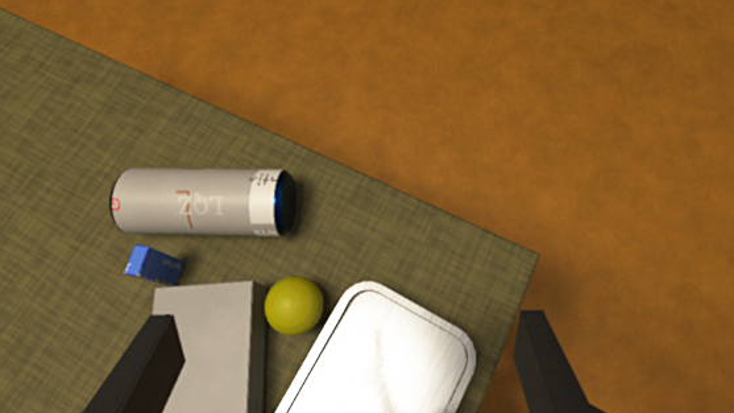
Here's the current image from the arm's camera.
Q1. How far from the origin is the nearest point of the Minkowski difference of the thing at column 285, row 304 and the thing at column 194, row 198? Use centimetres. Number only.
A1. 3.3

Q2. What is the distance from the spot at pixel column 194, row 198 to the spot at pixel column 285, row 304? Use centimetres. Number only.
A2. 10.6

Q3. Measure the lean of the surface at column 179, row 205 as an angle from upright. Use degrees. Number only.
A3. 67

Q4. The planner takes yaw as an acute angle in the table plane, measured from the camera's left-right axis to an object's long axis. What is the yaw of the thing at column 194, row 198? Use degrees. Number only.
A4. 3

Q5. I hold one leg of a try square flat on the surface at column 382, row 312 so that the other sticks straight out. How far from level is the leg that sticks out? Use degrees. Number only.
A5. 90

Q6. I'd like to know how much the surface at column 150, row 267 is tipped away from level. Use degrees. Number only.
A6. 90

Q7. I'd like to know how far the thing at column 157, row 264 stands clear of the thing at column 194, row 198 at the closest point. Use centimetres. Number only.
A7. 1.5

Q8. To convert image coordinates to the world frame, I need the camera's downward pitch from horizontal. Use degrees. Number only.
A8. 72

